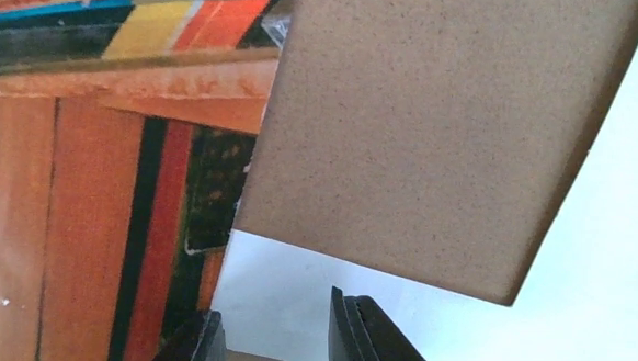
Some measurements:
Which is at less depth: the point at x=635, y=121 or the point at x=251, y=285?
the point at x=251, y=285
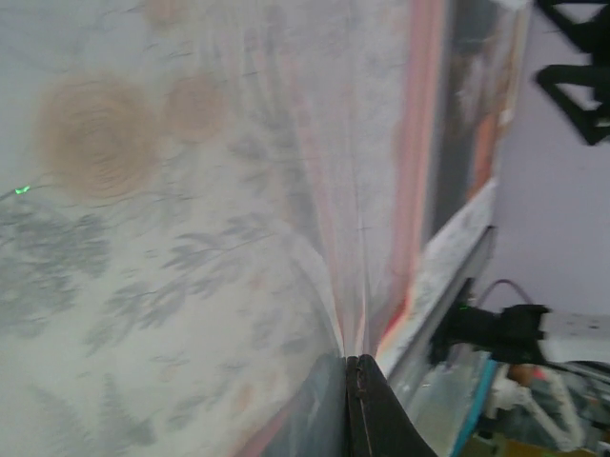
Which is at less depth: the point at x=607, y=293 or the point at x=395, y=95?
the point at x=395, y=95
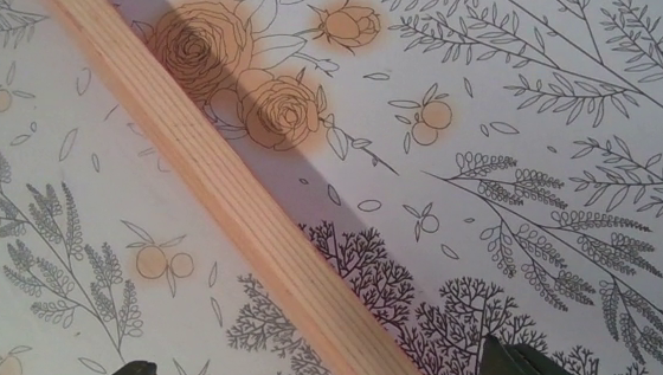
Which is at less depth: the point at x=8, y=182 or the point at x=497, y=360?
the point at x=497, y=360
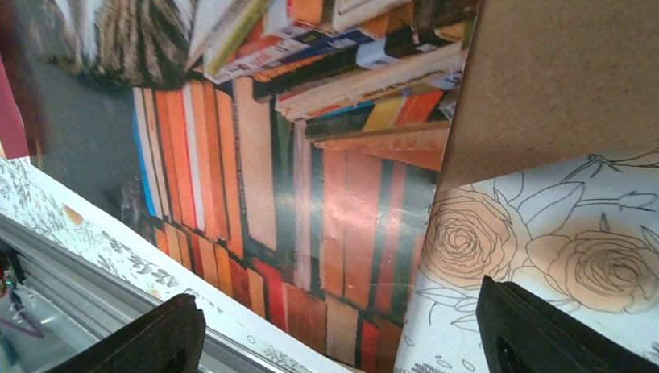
Which is at less depth: the point at x=80, y=43 or the point at x=47, y=171?
the point at x=80, y=43
